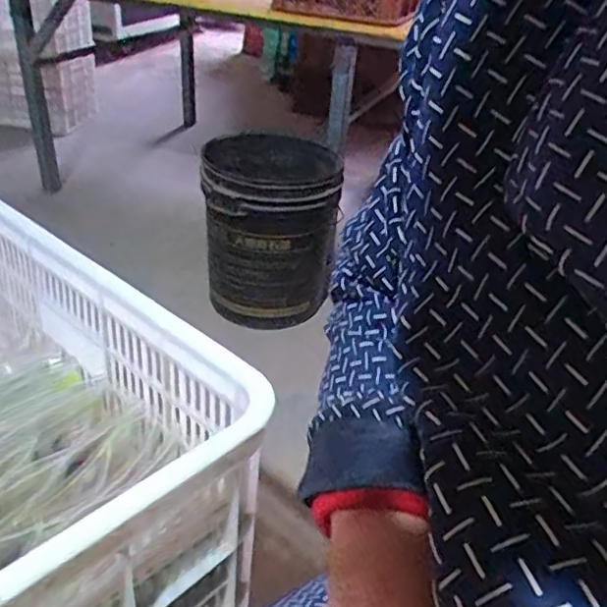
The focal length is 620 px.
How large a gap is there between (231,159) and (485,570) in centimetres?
138.9

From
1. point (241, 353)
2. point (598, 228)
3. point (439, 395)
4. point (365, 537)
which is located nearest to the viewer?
point (598, 228)

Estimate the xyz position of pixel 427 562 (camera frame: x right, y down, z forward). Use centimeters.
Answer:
(5.8, 12.0, 28.5)

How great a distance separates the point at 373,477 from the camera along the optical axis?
1.014 ft

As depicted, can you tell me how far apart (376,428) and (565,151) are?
188 millimetres

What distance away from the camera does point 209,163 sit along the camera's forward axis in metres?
1.42

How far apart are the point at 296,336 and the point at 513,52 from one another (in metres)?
1.40

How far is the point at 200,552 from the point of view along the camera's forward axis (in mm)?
460

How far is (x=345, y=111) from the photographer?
5.461ft

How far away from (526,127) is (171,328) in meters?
0.36

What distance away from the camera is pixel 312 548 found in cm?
108.8

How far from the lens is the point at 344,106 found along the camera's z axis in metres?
1.64

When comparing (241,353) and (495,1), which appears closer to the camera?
(495,1)

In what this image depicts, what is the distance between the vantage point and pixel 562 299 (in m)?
0.19

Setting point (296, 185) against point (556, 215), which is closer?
point (556, 215)

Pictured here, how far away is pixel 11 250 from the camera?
67.1cm

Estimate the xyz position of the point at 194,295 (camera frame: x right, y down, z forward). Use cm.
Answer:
(-29.4, -2.3, 167.0)

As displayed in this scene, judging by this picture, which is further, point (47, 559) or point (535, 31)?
point (47, 559)

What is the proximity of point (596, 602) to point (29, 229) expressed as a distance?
0.63 m

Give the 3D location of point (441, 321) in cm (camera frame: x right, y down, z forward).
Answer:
(5.0, 0.7, 22.3)

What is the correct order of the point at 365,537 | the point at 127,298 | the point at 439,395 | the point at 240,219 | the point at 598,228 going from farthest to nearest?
the point at 240,219
the point at 127,298
the point at 365,537
the point at 439,395
the point at 598,228

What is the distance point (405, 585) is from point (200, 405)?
278mm

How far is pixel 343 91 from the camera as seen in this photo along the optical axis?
1609 millimetres
